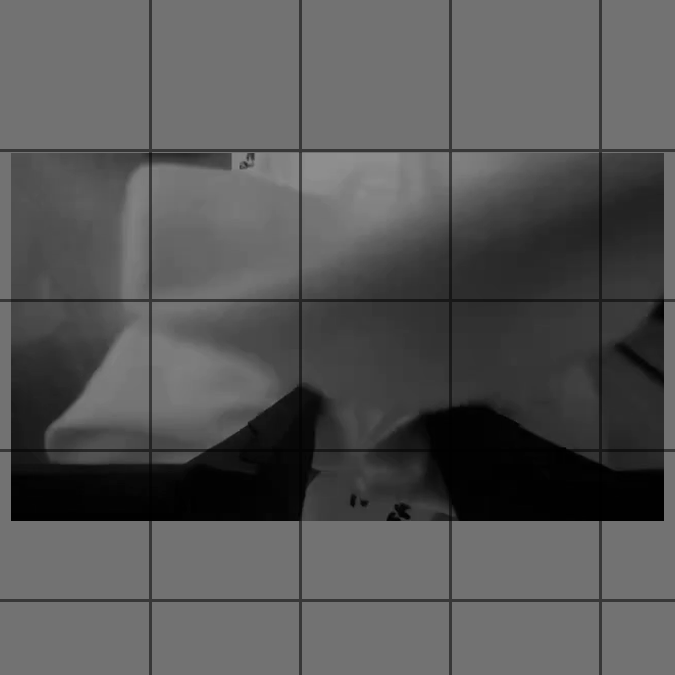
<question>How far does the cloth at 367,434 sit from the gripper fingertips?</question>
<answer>0.015 m</answer>
